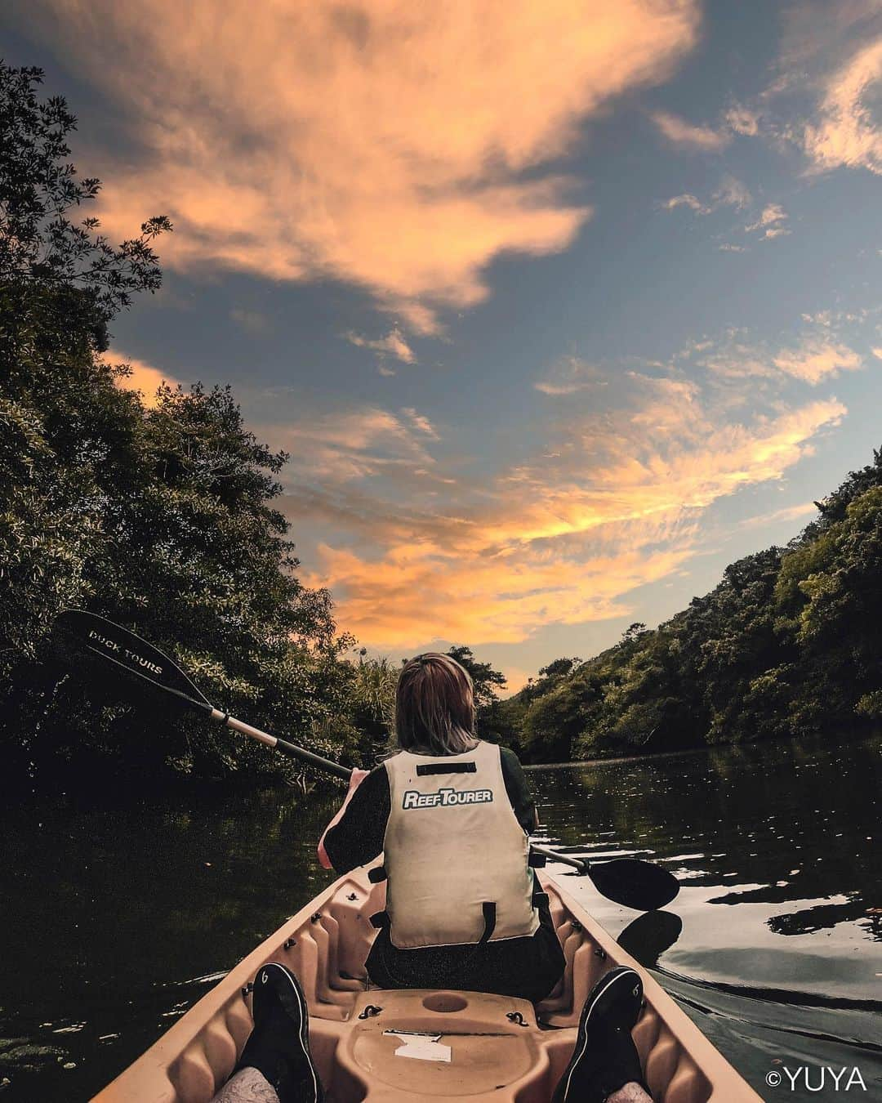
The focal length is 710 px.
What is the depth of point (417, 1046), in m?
2.26
